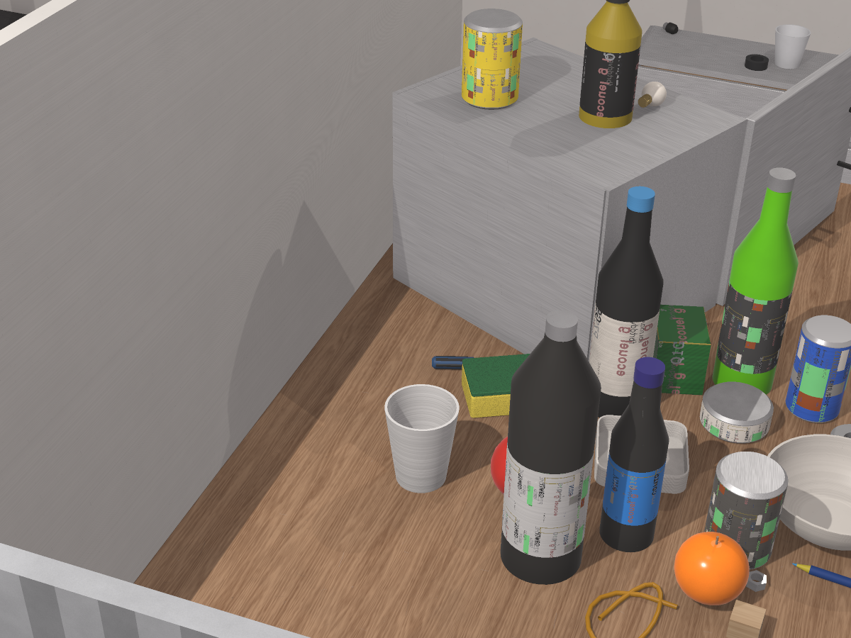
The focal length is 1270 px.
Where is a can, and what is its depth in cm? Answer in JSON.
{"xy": [748, 502], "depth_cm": 130.0}
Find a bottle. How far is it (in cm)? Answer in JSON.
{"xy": [549, 456], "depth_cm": 123.7}
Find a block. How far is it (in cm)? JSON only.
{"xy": [745, 621], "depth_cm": 126.6}
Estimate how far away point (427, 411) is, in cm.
146.4
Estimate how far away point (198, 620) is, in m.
0.781
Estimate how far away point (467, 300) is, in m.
1.719
